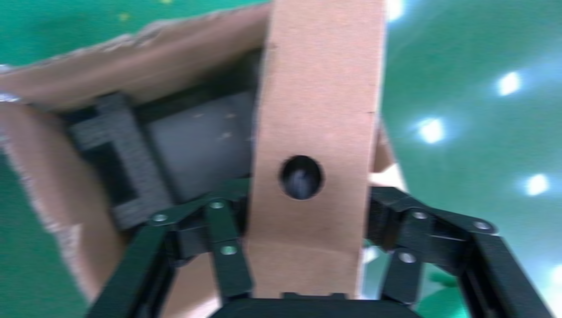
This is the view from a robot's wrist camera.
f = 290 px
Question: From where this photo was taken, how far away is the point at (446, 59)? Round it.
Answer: roughly 66 cm

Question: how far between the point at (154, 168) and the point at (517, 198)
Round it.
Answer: roughly 88 cm

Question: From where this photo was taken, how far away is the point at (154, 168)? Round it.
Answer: roughly 45 cm

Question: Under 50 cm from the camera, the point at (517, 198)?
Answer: no

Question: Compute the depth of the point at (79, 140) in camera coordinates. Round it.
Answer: roughly 43 cm

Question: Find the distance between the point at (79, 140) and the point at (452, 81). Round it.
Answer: roughly 76 cm

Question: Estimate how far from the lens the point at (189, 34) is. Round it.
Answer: roughly 36 cm

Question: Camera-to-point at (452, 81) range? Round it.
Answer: roughly 67 cm

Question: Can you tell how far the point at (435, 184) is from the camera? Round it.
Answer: roughly 67 cm

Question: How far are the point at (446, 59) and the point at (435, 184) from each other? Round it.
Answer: roughly 29 cm

